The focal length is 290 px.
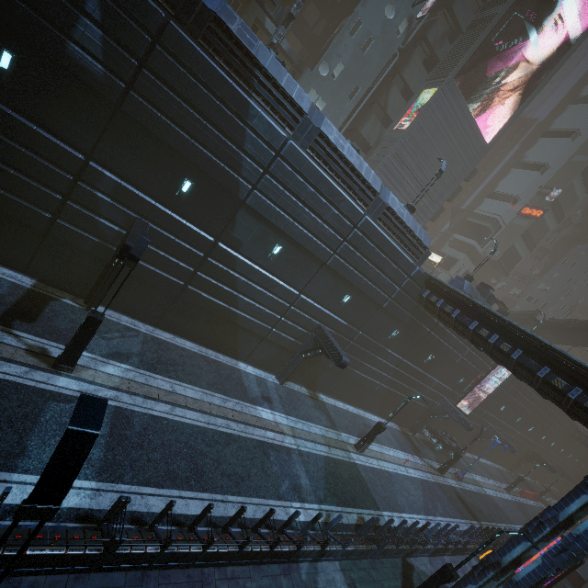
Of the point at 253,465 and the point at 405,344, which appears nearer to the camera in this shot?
the point at 253,465

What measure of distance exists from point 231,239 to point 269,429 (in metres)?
10.1

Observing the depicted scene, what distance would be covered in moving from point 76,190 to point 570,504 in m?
23.3

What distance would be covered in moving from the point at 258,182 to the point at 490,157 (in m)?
57.8

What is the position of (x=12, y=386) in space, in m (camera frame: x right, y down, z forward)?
(-8.58, 2.81, 8.95)

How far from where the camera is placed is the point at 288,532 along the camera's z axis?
35.7ft

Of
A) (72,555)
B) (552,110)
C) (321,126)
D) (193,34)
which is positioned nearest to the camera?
(72,555)

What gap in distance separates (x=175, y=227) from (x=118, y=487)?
33.7ft

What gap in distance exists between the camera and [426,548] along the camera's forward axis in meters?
14.7

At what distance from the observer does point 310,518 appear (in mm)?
12352

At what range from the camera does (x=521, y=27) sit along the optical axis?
36.8m

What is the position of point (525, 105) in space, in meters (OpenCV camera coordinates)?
(23.25, -18.99, 29.58)

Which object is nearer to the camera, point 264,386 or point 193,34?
point 193,34

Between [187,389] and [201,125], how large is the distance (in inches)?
461

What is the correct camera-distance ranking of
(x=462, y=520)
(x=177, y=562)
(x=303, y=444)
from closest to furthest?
(x=177, y=562) < (x=303, y=444) < (x=462, y=520)

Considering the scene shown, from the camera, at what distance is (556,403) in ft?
45.8

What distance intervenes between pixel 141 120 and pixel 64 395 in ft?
34.5

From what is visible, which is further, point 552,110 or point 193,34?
point 552,110

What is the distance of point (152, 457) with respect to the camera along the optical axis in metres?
10.0

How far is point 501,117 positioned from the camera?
1230 inches

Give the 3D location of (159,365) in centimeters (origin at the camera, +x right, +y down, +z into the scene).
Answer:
(-636, 336, 1388)

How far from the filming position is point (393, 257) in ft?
62.2

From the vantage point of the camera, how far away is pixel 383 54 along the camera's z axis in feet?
81.1
